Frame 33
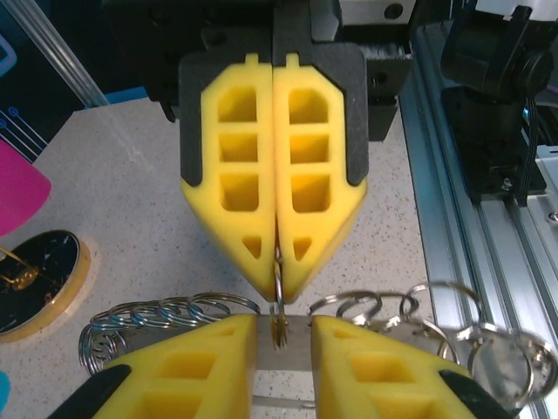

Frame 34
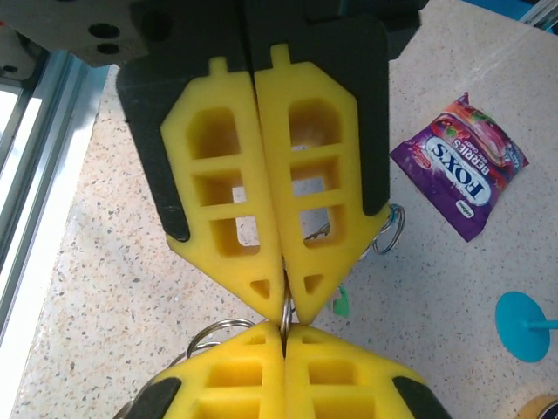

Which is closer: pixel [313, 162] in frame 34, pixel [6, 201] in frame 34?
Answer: pixel [313, 162] in frame 34
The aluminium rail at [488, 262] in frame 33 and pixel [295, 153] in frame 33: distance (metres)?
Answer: 0.301
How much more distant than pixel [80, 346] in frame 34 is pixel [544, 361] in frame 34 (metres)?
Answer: 0.117
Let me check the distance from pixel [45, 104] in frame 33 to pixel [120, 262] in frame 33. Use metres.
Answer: 0.493
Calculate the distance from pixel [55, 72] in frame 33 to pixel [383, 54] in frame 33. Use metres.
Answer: 0.851
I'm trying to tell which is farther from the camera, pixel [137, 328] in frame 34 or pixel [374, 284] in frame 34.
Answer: pixel [374, 284] in frame 34
